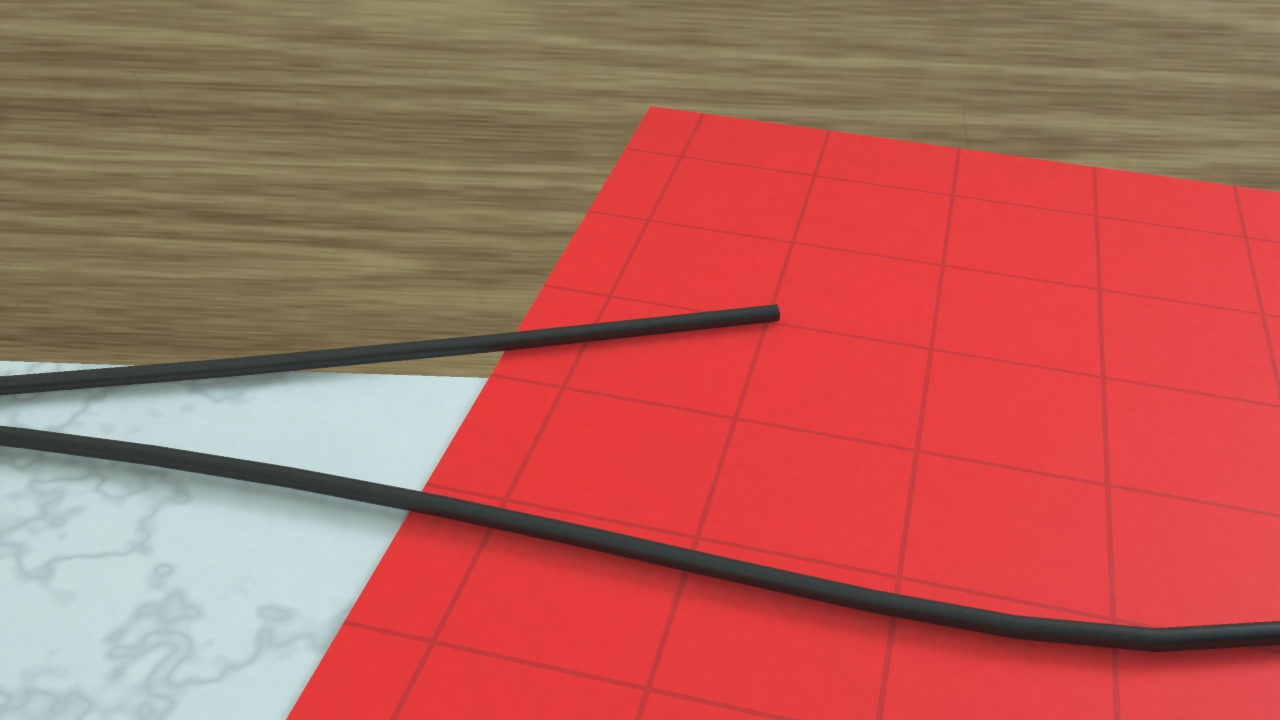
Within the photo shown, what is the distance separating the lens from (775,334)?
0.248 m

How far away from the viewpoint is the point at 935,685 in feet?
0.595

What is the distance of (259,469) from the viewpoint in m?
0.209

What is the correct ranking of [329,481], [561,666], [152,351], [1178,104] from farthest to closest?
[152,351] > [1178,104] > [329,481] > [561,666]

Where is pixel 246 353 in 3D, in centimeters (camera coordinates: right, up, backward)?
(-19.9, 0.3, -68.0)

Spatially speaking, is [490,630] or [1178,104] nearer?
[490,630]

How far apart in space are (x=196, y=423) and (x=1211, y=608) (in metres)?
0.161

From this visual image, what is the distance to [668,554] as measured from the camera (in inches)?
7.72

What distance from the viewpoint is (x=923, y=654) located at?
0.186 meters

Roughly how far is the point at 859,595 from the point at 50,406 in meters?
0.137

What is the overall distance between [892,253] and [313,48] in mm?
383

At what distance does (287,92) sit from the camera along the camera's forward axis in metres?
0.597

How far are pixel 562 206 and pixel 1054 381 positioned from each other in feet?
1.347

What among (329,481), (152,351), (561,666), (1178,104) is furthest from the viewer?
(152,351)

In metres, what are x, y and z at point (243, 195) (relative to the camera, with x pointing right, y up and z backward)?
(-0.185, 0.077, -0.627)

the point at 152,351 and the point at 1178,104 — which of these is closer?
the point at 1178,104

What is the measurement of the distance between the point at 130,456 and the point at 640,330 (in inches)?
3.50

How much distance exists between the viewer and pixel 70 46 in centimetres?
58.6

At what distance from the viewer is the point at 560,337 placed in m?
0.241

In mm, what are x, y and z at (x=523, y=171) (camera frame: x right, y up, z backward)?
(-53, 86, -617)

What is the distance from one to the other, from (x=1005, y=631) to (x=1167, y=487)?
4.8 cm

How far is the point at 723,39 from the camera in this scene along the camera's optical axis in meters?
0.578
